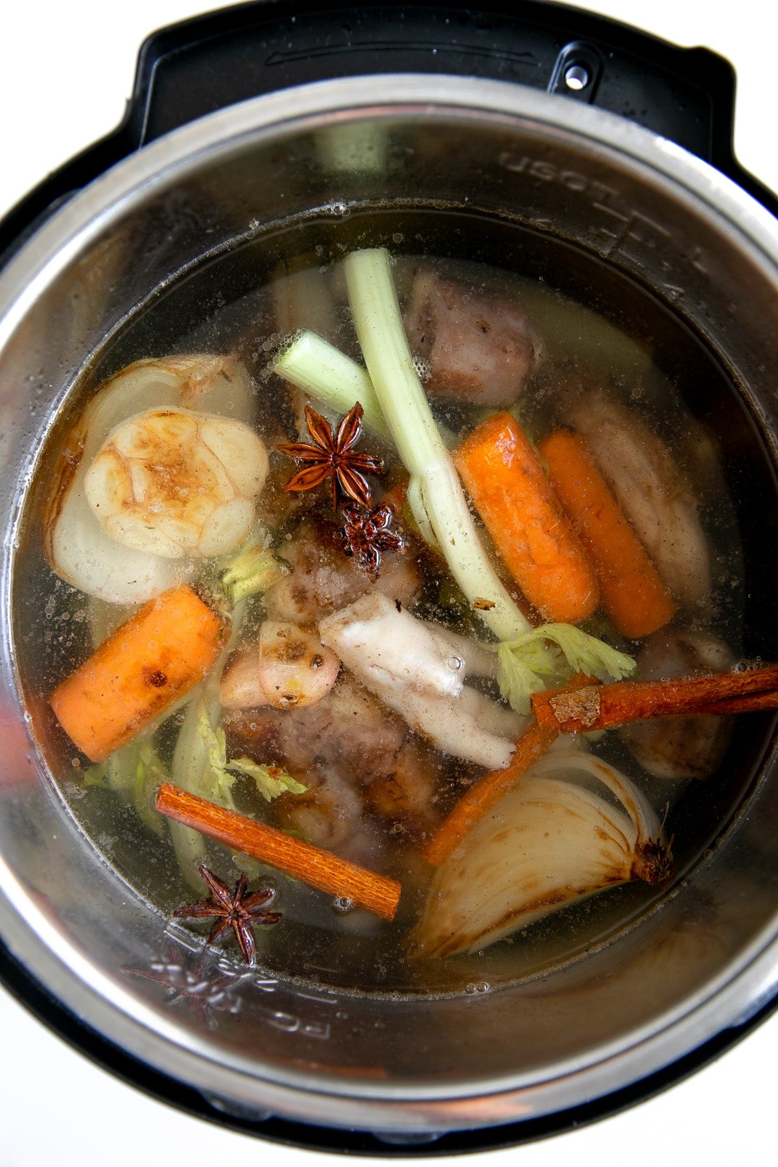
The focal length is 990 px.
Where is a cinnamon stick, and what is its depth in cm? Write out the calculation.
Location: (282, 852)
Edge pixels: (156, 796), (397, 904)
Span in the image = √((397 − 156)² + (904 − 796)²) = 264 px
True span ≈ 7.8 cm
Depth = focal length × true span / span in the image = 990 × 7.8 / 264 = 29.2 cm
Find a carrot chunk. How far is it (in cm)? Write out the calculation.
Location: (528, 520)
Edge pixels: (478, 427), (576, 621)
Span in the image = √((576 − 478)² + (621 − 427)²) = 217 px
True span ≈ 6.3 cm
Depth = focal length × true span / span in the image = 990 × 6.3 / 217 = 28.7 cm
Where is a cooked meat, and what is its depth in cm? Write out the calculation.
Location: (648, 493)
Edge pixels: (589, 390), (706, 602)
Span in the image = √((706 − 589)² + (602 − 390)²) = 242 px
True span ≈ 7.3 cm
Depth = focal length × true span / span in the image = 990 × 7.3 / 242 = 29.9 cm
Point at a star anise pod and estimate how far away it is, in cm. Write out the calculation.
Location: (332, 458)
Edge pixels: (306, 405), (369, 504)
Span in the image = √((369 − 306)² + (504 − 405)²) = 117 px
True span ≈ 3.4 cm
Depth = focal length × true span / span in the image = 990 × 3.4 / 117 = 28.8 cm
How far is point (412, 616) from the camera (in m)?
0.288
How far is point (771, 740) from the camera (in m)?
0.308
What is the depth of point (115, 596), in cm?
29.2
